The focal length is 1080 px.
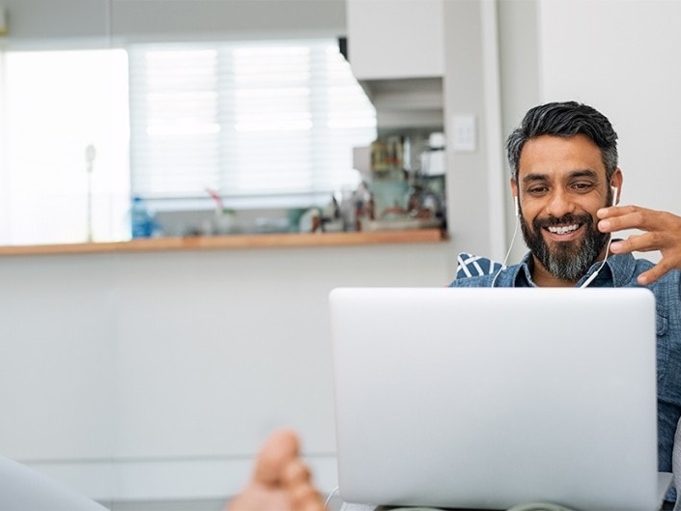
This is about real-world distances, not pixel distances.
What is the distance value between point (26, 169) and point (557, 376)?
393 cm

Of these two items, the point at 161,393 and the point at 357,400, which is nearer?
the point at 357,400

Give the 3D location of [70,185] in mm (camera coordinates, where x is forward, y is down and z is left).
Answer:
(4545, -298, 1152)

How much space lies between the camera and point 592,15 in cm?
259

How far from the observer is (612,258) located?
1.80 metres

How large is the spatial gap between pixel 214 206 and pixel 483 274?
142 inches

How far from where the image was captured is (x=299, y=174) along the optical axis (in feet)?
18.3

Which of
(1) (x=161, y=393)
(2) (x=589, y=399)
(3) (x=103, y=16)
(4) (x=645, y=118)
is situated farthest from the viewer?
(3) (x=103, y=16)

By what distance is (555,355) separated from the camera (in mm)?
1093

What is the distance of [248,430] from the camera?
3.75 metres

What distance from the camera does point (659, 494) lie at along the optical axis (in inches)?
47.8

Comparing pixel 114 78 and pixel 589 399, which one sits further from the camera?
pixel 114 78

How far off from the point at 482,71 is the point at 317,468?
148 centimetres

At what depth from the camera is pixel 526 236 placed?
1.82m

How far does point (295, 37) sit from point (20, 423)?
261 cm

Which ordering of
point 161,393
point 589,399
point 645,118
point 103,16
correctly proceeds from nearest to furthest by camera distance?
point 589,399 → point 645,118 → point 161,393 → point 103,16

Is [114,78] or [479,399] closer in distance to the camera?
[479,399]

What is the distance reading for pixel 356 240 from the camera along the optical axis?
3558mm

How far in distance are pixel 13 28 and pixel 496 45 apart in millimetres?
2545

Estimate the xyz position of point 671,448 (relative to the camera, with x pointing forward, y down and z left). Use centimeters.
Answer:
(170, 30, -51)

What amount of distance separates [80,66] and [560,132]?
331cm

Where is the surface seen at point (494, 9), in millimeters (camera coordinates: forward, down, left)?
(3726, -840, -521)

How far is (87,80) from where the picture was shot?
4.63 m
